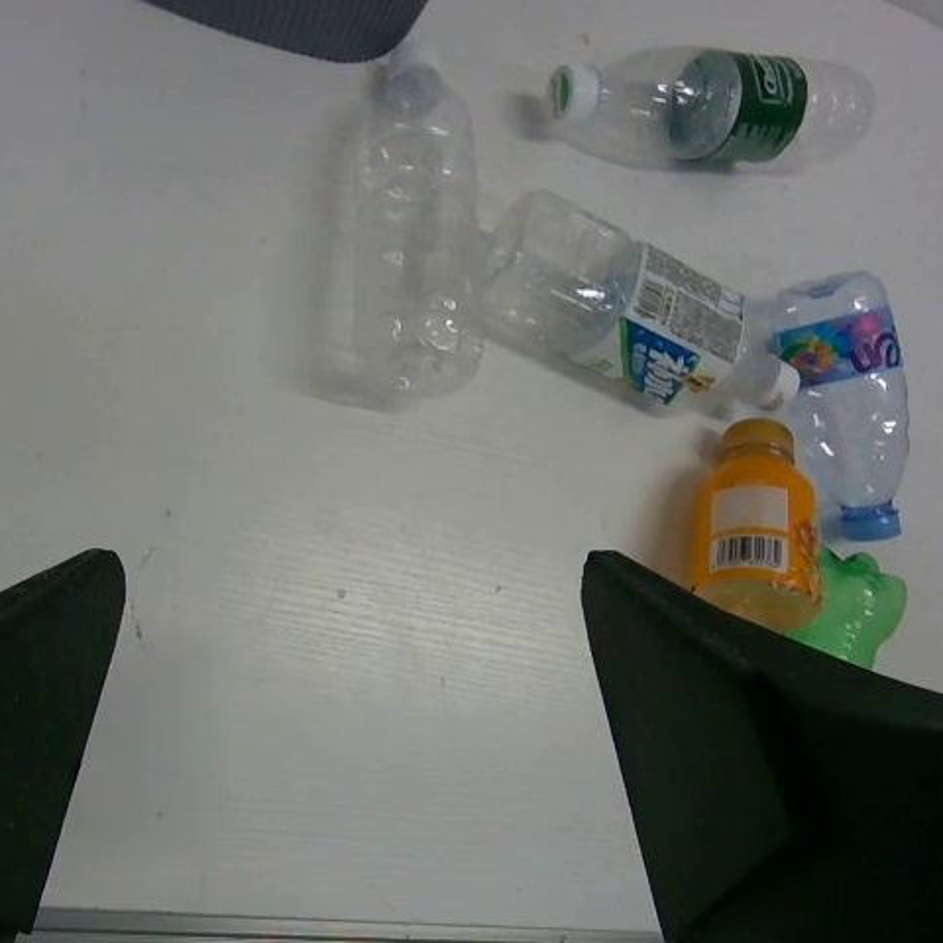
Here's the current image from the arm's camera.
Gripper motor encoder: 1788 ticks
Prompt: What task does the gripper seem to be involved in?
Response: It seems to be picking up or sorting plastic bottles on a white surface.

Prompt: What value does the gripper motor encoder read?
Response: 1788 ticks

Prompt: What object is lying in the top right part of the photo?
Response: A clear plastic bottle

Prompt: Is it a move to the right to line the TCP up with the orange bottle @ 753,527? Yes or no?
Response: Yes

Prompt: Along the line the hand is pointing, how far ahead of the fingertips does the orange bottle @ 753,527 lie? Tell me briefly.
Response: 14.9 centimetres or so.

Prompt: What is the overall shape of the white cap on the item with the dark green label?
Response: Round, like a short cylinder

